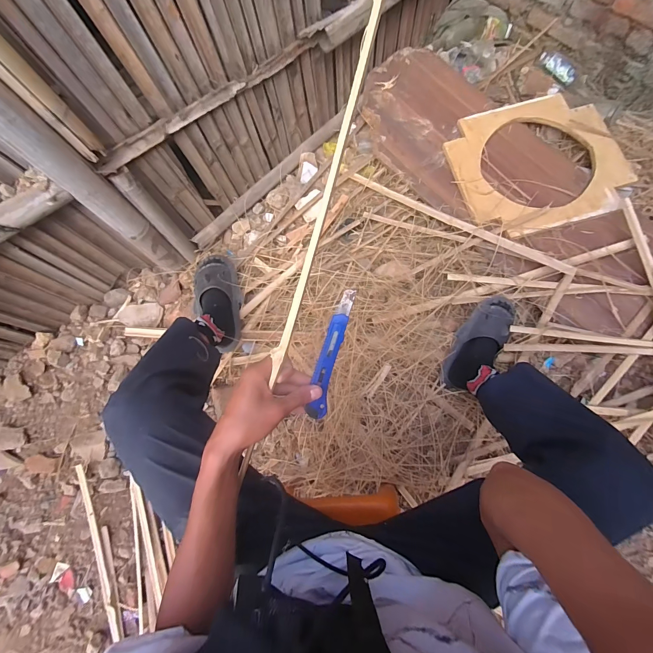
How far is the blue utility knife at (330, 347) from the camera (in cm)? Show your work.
Edge pixels: (345, 290), (313, 419)
Actual size across the line of sight ≈ 17.5 cm
Size in pixels = √((345 − 313)² + (419 − 290)²) = 133 px
Focal length ≈ 320 px
Depth = focal length × actual size ÷ size in pixels = 320 × 17.5 ÷ 133 = 42.1 cm
